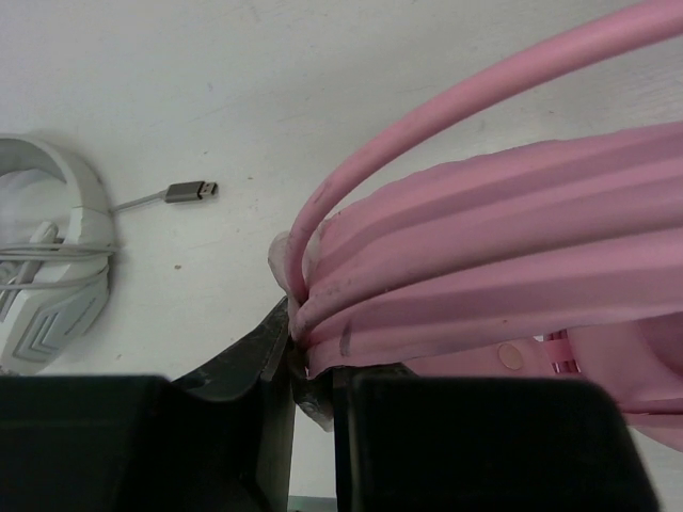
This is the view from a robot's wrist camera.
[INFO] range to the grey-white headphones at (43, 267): 32.6 centimetres
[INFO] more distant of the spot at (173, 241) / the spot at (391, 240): the spot at (173, 241)
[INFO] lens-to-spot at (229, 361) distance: 8.9 centimetres
